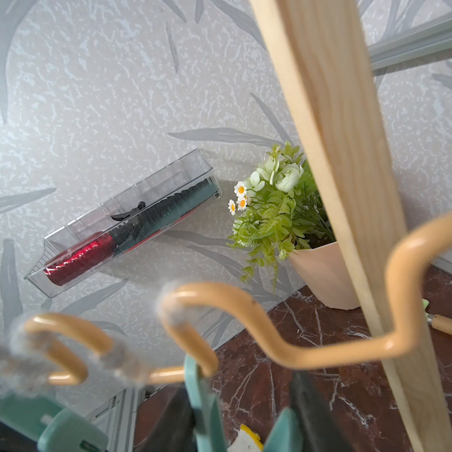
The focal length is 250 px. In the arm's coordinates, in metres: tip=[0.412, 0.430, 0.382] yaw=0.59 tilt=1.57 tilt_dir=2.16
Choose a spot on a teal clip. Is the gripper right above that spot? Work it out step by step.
Teal clip: at (200, 411)
Going straight down, the gripper lands: below the image
Gap right in the image ≈ -0.008 m
Gap up in the image ≈ -0.019 m (as if seen from straight overhead; perspective puts the point's pixel above the landing spot)
Image right, in the arm's axes = (cos(yaw), sin(yaw)) = (cos(0.59), sin(0.59)) = (0.831, 0.556)
Image up, in the arm's axes = (-sin(yaw), cos(yaw)) = (-0.556, 0.831)
Move = gap right × image right + gap up × image up = -0.008 × (0.831, 0.556) + (-0.019) × (-0.556, 0.831) = (0.004, -0.020) m
New position = tip + move = (0.412, 0.430) + (0.004, -0.020) = (0.416, 0.410) m
Length of the move = √(0.004² + (-0.020)²) = 0.02040 m
Lined up (within 0.02 m)? 0.02040 ≥ 0.02, so no
